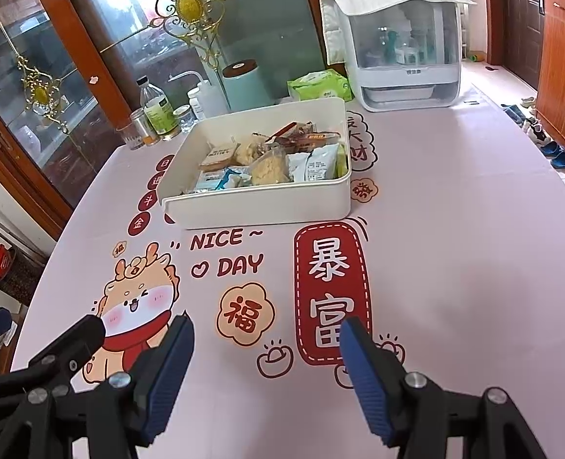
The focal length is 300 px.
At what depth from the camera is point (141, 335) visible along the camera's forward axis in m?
0.396

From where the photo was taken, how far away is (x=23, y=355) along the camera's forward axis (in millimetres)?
416

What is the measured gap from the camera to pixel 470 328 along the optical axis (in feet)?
0.961

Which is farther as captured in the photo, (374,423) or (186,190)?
(186,190)

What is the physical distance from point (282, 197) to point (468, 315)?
295 mm

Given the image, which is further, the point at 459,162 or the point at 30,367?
the point at 459,162

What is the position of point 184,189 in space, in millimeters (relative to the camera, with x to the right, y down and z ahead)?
(-184, -77, 539)

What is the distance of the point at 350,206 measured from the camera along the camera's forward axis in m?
0.438

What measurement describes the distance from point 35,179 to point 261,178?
4.136ft

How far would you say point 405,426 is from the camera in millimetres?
63

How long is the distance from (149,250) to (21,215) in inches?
52.11

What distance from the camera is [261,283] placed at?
41.0 centimetres

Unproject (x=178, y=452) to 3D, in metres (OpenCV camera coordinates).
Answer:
(-0.125, 0.273, 0.272)

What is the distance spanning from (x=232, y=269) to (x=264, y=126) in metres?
0.318

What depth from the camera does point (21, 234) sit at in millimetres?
1222

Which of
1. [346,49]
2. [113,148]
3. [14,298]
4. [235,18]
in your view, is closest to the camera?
[346,49]

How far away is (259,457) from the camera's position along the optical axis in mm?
258

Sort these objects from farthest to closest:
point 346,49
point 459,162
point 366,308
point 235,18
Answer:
1. point 235,18
2. point 346,49
3. point 459,162
4. point 366,308

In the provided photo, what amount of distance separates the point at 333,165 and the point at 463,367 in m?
0.325

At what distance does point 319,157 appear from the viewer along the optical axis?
432 mm

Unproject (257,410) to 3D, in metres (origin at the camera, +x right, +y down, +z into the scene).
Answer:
(-0.026, 0.207, 0.296)

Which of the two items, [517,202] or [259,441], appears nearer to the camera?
[259,441]

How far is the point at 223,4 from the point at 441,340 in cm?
83.6
